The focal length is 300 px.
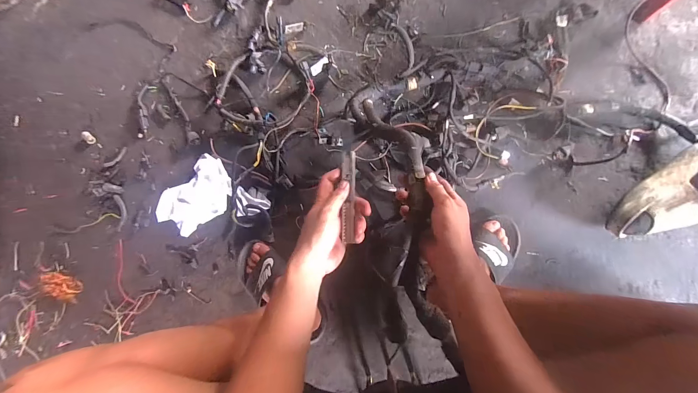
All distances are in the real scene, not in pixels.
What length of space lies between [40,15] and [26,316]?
983 mm

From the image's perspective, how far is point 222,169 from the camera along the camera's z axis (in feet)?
2.63

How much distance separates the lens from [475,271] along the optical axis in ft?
1.18

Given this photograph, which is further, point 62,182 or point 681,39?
point 62,182

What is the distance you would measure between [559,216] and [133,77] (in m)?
1.24

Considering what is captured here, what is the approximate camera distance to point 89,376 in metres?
0.32

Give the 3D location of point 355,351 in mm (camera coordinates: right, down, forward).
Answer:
(16, 379, 724)

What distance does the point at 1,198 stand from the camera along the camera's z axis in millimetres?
902

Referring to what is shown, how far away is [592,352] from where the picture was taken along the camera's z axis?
36.9 cm

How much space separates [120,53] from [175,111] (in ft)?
0.80

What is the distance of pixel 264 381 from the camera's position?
32.1 centimetres

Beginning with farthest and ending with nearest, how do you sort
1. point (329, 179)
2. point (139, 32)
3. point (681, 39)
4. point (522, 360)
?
point (139, 32) → point (681, 39) → point (329, 179) → point (522, 360)

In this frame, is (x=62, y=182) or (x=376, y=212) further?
(x=62, y=182)

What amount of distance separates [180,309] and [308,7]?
2.998 ft

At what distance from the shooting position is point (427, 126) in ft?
2.50

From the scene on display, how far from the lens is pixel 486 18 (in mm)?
794

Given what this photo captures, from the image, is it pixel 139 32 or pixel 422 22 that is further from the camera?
pixel 139 32

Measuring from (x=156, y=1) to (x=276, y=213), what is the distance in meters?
0.78

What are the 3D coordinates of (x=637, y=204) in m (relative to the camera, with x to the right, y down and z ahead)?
(0.590, 0.017, 0.607)

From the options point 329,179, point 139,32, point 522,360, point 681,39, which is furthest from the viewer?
point 139,32

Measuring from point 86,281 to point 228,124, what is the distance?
58.9cm

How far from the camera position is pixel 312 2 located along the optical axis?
2.836 ft

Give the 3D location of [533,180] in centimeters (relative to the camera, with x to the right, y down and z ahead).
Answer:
(45.0, -3.8, 72.1)
